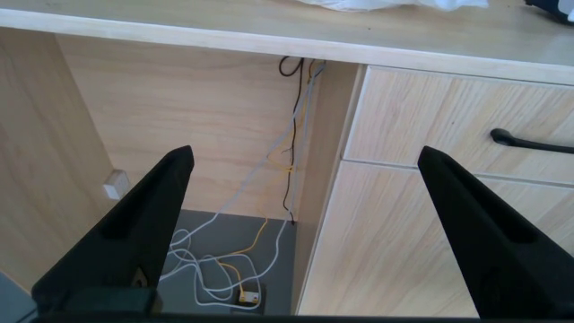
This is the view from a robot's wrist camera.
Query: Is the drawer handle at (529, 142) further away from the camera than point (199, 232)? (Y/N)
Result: N
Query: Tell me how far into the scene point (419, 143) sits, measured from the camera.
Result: 37.5 centimetres
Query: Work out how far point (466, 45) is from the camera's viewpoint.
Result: 31.4 centimetres
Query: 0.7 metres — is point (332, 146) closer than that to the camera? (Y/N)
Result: Y
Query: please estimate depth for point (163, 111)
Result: 97.9 centimetres
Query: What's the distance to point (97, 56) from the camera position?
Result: 87.0 centimetres
